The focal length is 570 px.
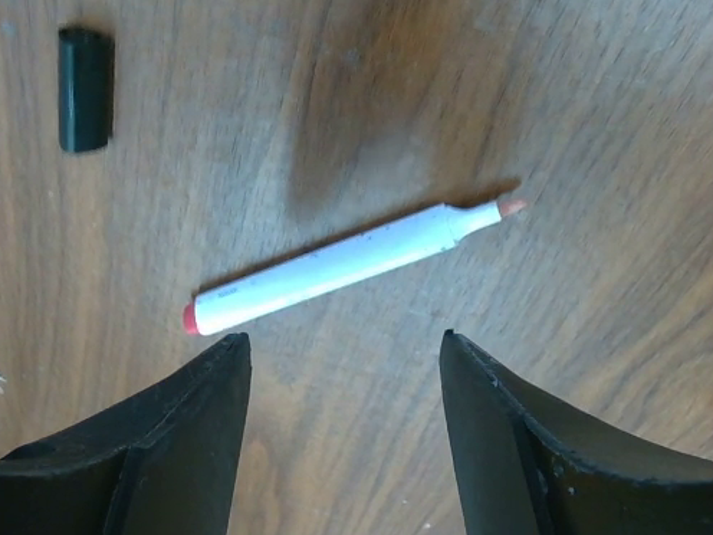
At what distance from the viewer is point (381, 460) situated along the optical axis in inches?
9.10

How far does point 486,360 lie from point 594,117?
68 millimetres

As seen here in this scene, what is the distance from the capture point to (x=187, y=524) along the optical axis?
9.3cm

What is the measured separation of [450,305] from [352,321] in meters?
0.033

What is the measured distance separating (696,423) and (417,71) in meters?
0.161

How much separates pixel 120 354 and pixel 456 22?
16.3 cm

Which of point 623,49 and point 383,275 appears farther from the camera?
point 383,275

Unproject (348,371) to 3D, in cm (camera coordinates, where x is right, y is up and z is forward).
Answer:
(-0.3, -3.8, 20.3)

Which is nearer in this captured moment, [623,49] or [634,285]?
[623,49]

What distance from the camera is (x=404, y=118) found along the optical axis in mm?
147

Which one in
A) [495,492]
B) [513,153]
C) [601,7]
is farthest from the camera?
[513,153]

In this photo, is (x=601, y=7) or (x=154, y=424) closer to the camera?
(x=154, y=424)

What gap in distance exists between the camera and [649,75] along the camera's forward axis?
13.5 centimetres

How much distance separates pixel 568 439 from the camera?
3.22 inches

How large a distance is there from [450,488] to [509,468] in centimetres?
16.3

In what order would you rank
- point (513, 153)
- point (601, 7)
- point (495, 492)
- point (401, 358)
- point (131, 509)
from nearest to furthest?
1. point (131, 509)
2. point (495, 492)
3. point (601, 7)
4. point (513, 153)
5. point (401, 358)

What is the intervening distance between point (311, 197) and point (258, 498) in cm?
16.0

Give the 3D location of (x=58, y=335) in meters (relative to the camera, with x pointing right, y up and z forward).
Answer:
(-0.111, -0.025, 0.208)

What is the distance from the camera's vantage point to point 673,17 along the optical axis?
0.127 meters

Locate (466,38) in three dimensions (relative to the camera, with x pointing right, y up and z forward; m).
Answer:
(0.026, 0.054, 0.134)

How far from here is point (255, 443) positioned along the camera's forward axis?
0.765 ft

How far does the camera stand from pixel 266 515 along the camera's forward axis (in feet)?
0.870

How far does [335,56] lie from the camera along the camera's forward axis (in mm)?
140
